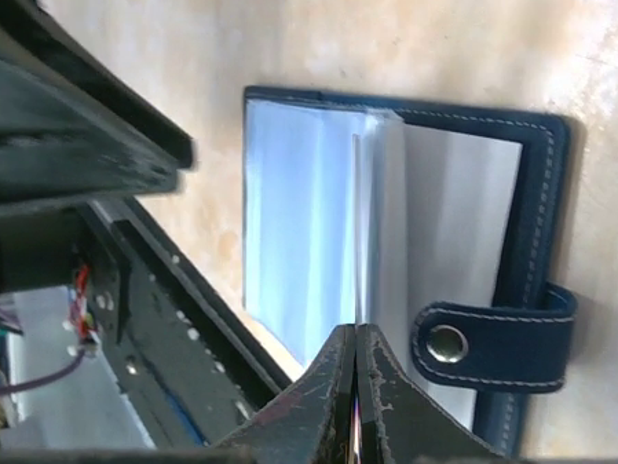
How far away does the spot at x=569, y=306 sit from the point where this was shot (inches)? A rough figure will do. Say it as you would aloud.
five inches
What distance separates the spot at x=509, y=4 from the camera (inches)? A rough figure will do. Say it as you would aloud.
six inches
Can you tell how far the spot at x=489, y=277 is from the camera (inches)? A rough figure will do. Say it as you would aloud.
six inches
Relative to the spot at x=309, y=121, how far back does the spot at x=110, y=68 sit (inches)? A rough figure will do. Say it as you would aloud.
eight inches
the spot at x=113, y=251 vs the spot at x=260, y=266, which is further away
the spot at x=113, y=251
